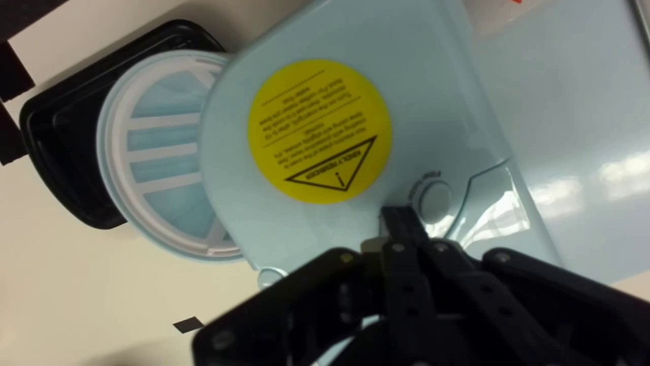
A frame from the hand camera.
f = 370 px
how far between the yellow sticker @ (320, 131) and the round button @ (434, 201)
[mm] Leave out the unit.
60

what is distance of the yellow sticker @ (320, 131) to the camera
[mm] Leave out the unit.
166

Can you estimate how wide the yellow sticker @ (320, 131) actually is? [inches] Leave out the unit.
2.6

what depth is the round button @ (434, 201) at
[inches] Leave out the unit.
6.6

